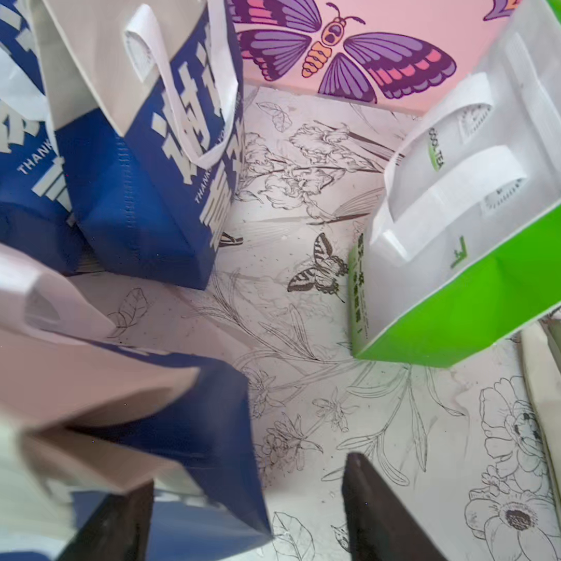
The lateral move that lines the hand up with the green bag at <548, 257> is 0.18 m right.
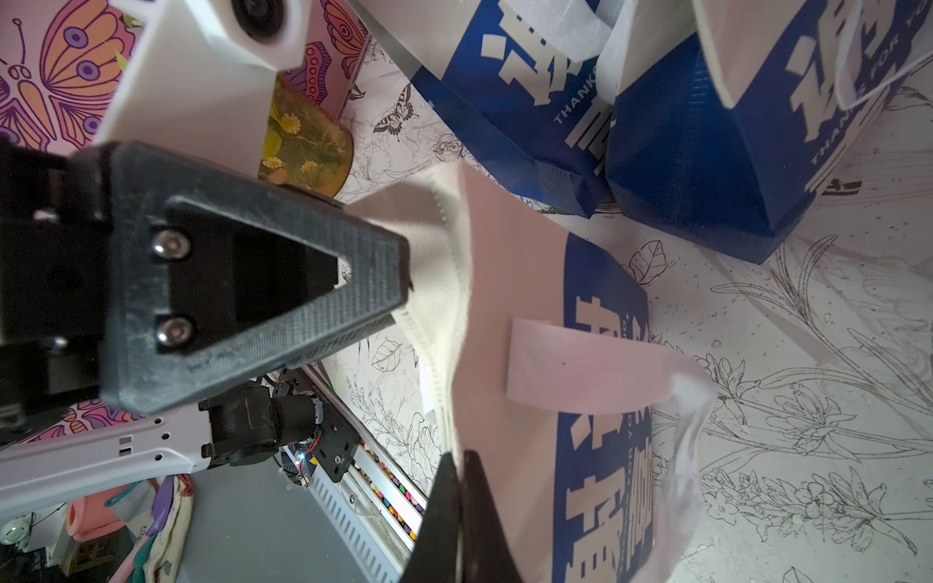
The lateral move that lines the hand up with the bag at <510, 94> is 0.03 m right.
